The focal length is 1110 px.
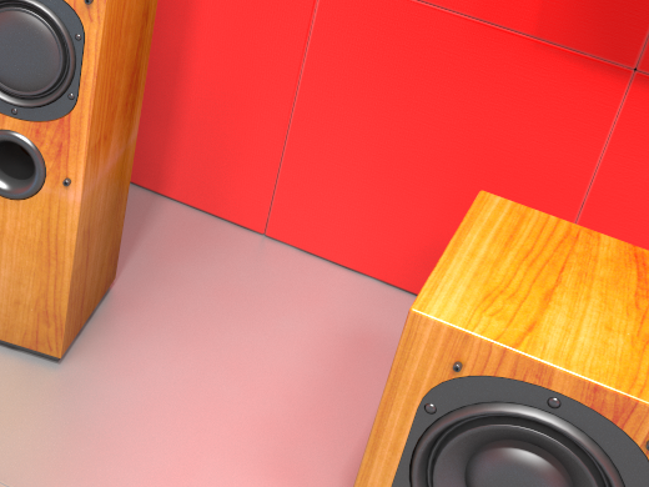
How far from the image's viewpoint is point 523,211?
58.8 inches

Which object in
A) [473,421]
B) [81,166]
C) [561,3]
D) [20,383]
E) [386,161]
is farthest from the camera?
[386,161]

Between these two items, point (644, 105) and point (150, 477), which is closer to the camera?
point (150, 477)

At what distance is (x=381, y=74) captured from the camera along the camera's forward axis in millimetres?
1788

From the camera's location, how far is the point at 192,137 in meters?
1.96

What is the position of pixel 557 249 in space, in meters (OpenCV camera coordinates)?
(0.29, 0.01, 1.42)

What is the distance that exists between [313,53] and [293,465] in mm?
685

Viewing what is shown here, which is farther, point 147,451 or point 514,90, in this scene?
point 514,90

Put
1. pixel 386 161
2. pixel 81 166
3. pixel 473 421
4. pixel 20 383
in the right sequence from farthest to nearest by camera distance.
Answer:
pixel 386 161 → pixel 20 383 → pixel 81 166 → pixel 473 421

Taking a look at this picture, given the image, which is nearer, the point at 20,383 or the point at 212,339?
the point at 20,383

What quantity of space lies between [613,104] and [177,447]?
0.82 meters

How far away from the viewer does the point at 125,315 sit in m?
1.70

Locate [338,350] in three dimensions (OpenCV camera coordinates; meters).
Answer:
(0.02, 0.17, 1.75)

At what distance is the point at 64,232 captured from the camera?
57.4 inches

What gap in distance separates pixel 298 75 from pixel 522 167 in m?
0.40

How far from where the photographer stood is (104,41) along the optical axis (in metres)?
1.33

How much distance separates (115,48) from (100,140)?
0.42ft

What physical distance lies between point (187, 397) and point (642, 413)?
656mm

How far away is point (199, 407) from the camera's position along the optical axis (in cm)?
156

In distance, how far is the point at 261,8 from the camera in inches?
71.3

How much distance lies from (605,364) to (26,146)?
0.75 m

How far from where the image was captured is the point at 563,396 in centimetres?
121

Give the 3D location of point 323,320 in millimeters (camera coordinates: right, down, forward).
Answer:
(-2, 125, 1814)
